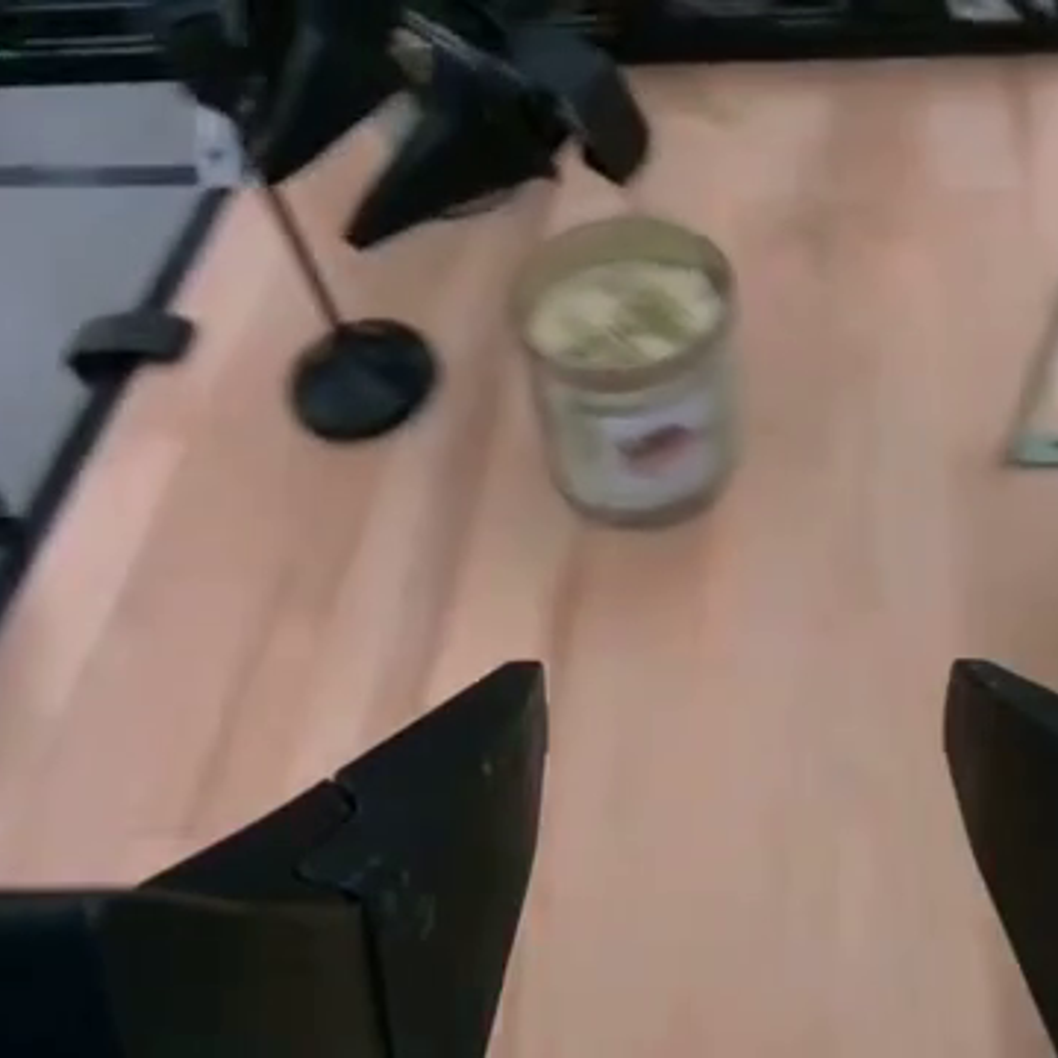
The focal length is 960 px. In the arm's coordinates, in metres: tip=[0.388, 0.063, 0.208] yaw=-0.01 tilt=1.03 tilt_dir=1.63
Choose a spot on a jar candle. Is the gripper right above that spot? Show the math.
Jar candle: at (627, 280)
Where the gripper would land: (773, 1045)
Offset right in the image ~ -0.031 m
Offset up in the image ~ 0.225 m
Image right, in the arm's axes = (cos(yaw), sin(yaw)) = (cos(-0.01), sin(-0.01)) = (1.000, -0.010)
Image up, in the arm's axes = (-sin(yaw), cos(yaw)) = (0.010, 1.000)
Move = offset right * image right + offset up * image up = -0.031 * (1.000, -0.010) + 0.225 * (0.010, 1.000) = (-0.029, 0.225) m
Goal = tip + move = (0.388, 0.063) + (-0.029, 0.225) = (0.359, 0.288) m
Length of the move = sqrt((-0.029)**2 + 0.225**2) = 0.227 m
Lined up (within 0.02 m)? 0.227 >= 0.02, so no
